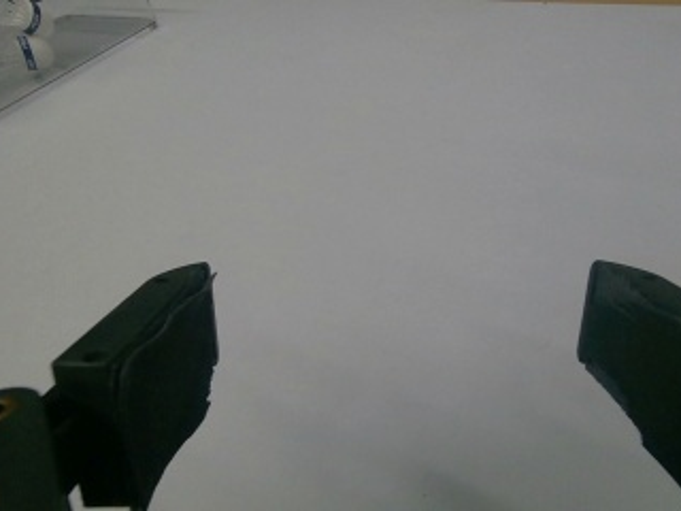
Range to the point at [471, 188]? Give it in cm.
21.6
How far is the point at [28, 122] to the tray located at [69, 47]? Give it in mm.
149
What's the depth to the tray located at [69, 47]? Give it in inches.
17.6
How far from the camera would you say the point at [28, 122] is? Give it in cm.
34.3
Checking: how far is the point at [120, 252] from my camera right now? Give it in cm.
22.3
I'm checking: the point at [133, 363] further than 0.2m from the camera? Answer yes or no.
no
